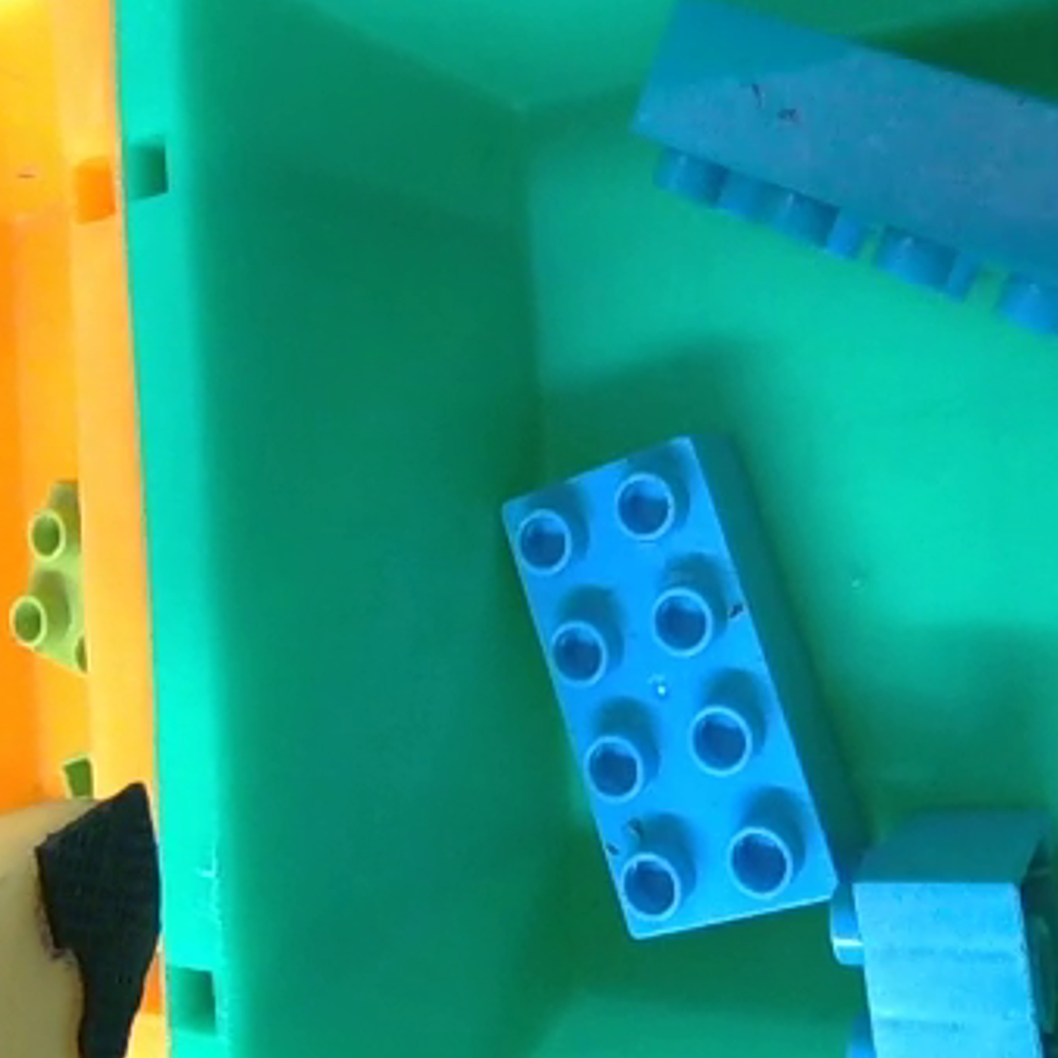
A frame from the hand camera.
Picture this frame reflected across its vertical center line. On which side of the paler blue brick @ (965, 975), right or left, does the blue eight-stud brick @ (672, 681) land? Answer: Right
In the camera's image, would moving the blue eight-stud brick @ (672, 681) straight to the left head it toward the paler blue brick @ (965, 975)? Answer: No
